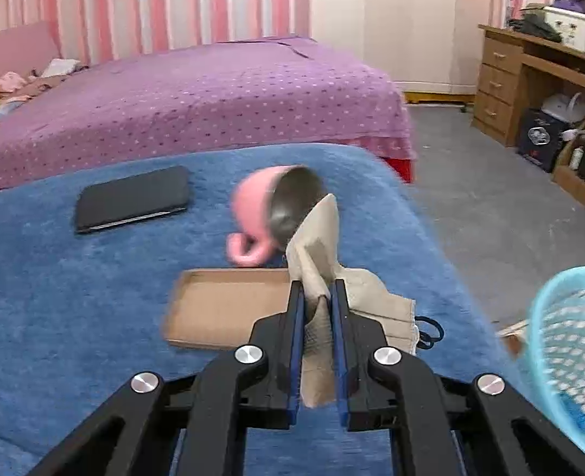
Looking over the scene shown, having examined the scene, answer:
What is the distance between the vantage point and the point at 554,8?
1.195 metres

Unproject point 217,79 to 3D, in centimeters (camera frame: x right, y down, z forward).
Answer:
(-24.9, -50.6, 98.1)

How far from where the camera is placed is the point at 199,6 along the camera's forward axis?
219.7 cm

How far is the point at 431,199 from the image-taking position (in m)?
1.291

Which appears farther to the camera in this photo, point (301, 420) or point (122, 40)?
point (122, 40)

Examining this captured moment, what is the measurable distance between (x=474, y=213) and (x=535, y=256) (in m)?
0.318

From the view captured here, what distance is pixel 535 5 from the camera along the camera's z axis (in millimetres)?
1366

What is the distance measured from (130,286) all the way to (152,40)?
281.9cm

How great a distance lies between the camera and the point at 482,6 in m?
1.917

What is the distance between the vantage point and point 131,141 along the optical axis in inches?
35.64

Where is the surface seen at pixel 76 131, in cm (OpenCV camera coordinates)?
(-68.2, -31.0, 84.9)

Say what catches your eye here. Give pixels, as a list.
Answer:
- crumpled beige face mask (324, 243)
- blue-blanketed bed (18, 298)

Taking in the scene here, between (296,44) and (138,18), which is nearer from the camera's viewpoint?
(296,44)

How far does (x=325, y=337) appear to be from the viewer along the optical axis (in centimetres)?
11.0

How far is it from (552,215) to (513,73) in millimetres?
949

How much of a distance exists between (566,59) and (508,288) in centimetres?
137.7

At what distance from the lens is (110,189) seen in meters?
0.378

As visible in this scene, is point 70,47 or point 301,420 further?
point 70,47
